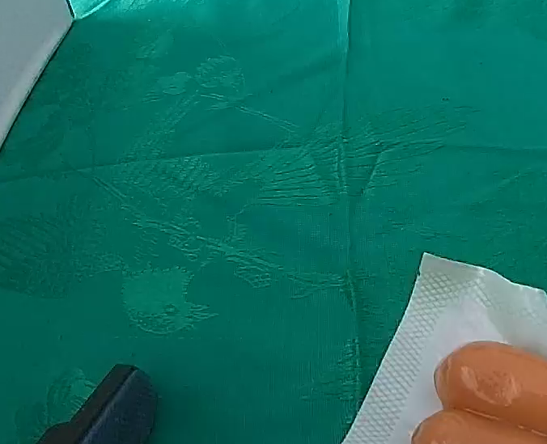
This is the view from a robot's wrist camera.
- Which of these two is further from the camera: the surface at (540,121), the surface at (44,138)? Reply in plain English.
- That would be the surface at (44,138).
- Which of these two is further from the camera: the surface at (123,145), the surface at (326,225)? Reply in plain English.
- That would be the surface at (123,145).
- Which of these two is further from the camera: the surface at (2,322), the surface at (243,95)? Reply in plain English.
- That would be the surface at (243,95).
- Is the camera more than 7cm away from the surface at (187,443)? Answer yes or no.
- Yes.
- Length of the straight line joining the surface at (2,322) and the surface at (326,225)? I need it in centimetres. A rough figure will do. Reply in plain English.
- Roughly 10cm in a straight line.
- Estimate, in the real 3D scene, the distance from the surface at (123,145) to the surface at (243,95). I need it in centimetres. A rough figure will do. Reply in plain English.
- About 5cm.
